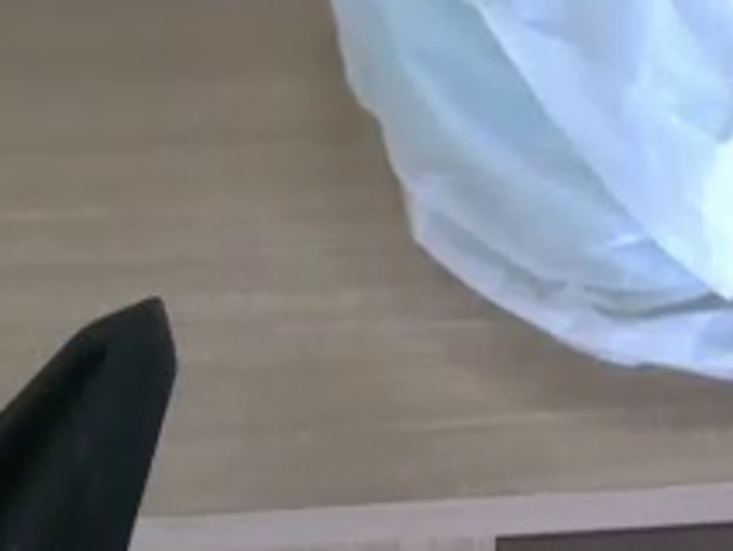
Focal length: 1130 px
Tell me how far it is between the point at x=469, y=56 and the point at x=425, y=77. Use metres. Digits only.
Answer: 0.019
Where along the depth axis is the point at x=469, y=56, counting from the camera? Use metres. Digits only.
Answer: 0.341
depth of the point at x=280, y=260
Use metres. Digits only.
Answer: 0.415
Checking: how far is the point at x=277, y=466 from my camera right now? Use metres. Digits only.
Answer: 0.362
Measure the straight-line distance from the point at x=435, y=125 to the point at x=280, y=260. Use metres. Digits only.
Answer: 0.086
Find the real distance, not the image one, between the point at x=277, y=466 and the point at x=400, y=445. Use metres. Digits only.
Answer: 0.040
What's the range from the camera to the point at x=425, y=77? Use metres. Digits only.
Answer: 0.354
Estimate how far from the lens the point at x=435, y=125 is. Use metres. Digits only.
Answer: 0.361
